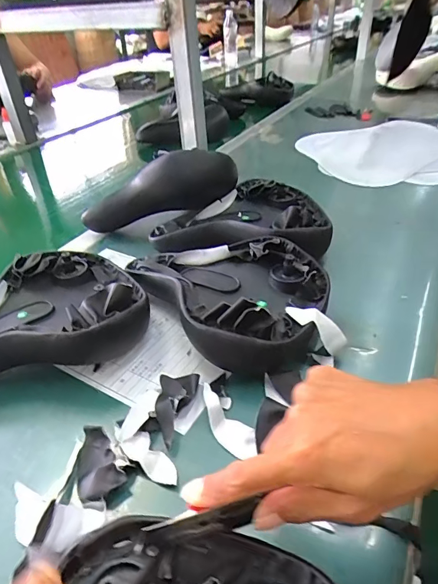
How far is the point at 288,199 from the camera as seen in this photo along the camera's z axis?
637 millimetres

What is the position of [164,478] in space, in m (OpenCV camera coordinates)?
(-0.043, 0.148, 0.324)

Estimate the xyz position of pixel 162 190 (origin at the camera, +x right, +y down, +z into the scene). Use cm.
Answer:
(-8.6, -15.3, 61.5)

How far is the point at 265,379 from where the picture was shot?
1.304 feet

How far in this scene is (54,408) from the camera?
1.275 ft

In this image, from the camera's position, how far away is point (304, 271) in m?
0.465

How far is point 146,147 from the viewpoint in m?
1.099

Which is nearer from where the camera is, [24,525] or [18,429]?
[24,525]

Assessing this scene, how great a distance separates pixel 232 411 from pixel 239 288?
140mm

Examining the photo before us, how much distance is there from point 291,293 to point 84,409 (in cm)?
24.5

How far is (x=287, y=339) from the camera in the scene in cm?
39.3

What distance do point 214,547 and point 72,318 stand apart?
23.2 cm

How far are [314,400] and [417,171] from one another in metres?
0.760

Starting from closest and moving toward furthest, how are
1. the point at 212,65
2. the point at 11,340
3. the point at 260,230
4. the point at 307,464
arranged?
the point at 307,464
the point at 11,340
the point at 260,230
the point at 212,65

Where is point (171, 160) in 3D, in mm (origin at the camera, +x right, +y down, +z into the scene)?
(-67, -185, 575)

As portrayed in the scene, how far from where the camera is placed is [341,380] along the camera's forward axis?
0.240 meters

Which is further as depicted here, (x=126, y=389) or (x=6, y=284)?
(x=6, y=284)

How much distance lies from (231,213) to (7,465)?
0.414m

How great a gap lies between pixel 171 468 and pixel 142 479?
0.96 inches

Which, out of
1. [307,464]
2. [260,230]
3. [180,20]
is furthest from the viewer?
[180,20]

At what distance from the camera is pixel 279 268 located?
1.556 ft

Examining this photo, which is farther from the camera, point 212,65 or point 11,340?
point 212,65

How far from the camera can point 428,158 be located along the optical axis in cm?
86.4
